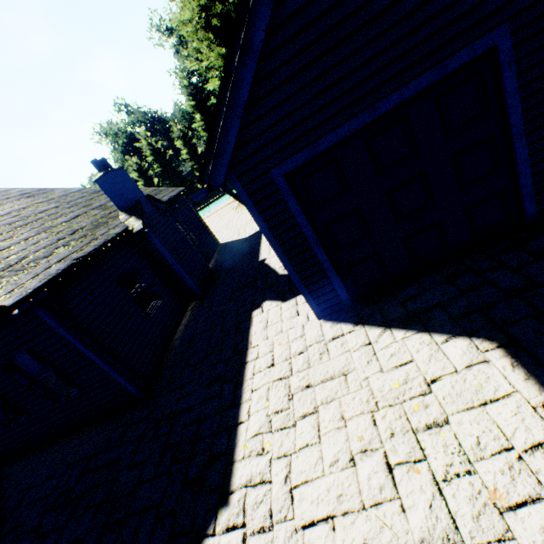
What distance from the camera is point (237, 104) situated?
3.41 meters

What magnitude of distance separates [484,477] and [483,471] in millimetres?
48

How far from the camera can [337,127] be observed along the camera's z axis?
3.97 meters

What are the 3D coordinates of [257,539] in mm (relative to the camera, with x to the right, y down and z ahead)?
(-170, 3058, 3111)

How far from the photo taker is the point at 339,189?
4430mm

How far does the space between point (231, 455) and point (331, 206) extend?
425 cm

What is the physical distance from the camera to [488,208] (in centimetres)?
455

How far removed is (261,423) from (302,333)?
185 centimetres

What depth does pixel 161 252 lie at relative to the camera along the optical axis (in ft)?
30.8

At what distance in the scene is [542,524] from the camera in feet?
7.07

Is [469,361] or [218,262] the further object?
[218,262]

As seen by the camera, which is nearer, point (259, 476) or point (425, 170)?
point (259, 476)

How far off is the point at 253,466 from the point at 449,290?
404 centimetres

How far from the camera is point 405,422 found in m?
3.26

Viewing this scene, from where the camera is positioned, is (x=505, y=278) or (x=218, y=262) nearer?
(x=505, y=278)

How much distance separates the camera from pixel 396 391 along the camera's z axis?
3.60 m

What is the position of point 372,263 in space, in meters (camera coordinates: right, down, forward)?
(1.87, -0.17, 5.05)

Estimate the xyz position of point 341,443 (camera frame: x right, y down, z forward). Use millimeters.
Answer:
(879, 2174, 3453)

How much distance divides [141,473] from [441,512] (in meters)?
4.75

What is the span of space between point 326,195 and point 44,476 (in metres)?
8.94

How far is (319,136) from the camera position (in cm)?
403

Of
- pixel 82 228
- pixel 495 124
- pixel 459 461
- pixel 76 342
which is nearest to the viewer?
pixel 459 461

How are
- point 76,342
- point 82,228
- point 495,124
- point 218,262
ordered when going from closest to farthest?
1. point 495,124
2. point 76,342
3. point 82,228
4. point 218,262
